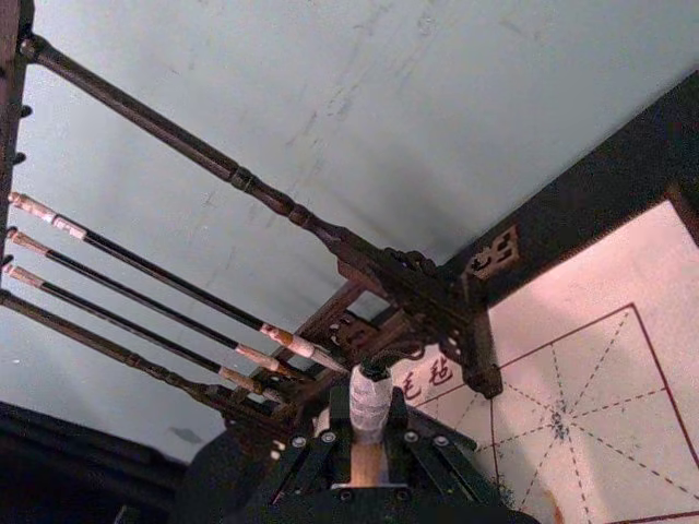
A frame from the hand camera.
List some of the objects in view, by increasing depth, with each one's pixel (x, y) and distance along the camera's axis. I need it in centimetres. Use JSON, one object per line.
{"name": "white calligraphy felt mat", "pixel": [595, 418], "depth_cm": 21.0}
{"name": "black calligraphy brush", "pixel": [303, 347], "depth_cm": 32.9}

